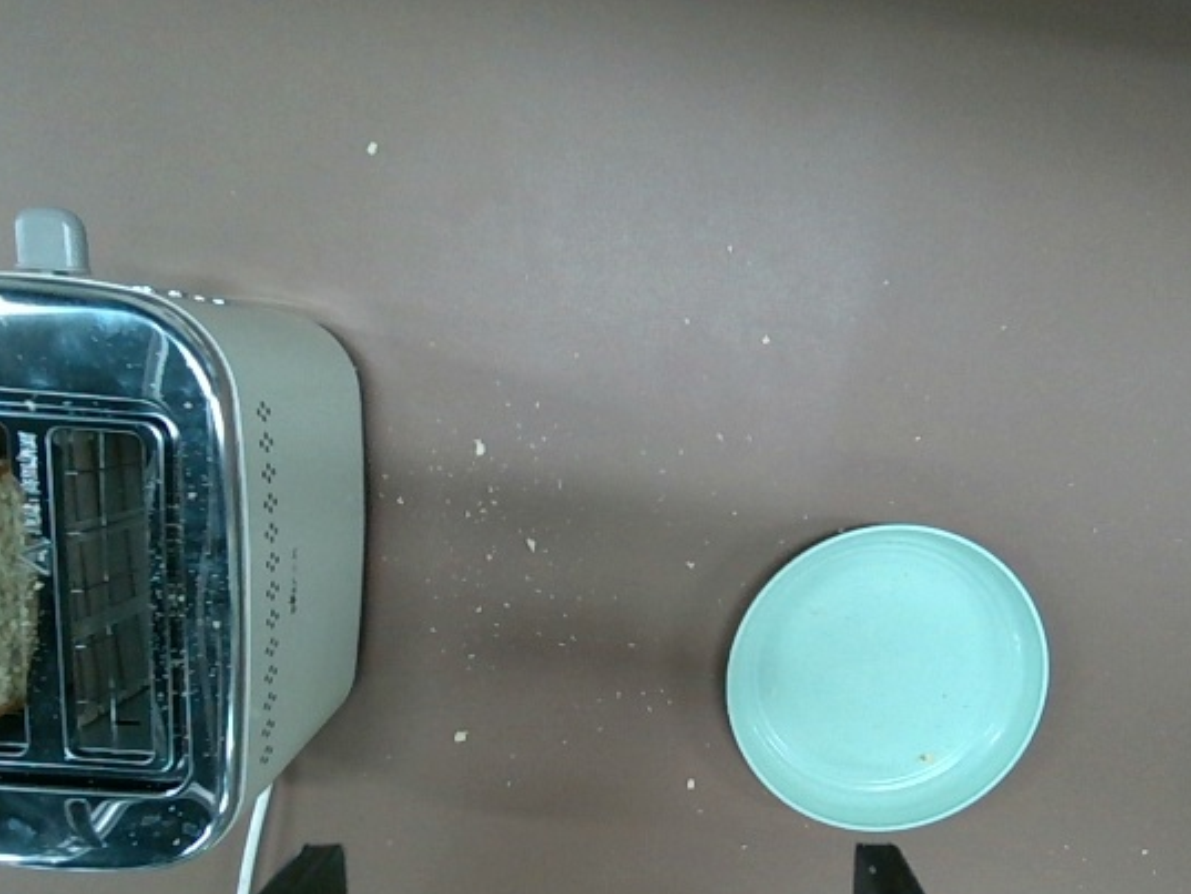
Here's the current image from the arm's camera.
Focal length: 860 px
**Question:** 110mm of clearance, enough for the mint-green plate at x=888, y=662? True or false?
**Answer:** False.

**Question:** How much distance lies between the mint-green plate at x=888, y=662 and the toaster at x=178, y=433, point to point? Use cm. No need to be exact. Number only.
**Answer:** 41

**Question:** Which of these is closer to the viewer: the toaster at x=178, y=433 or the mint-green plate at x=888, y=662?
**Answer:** toaster

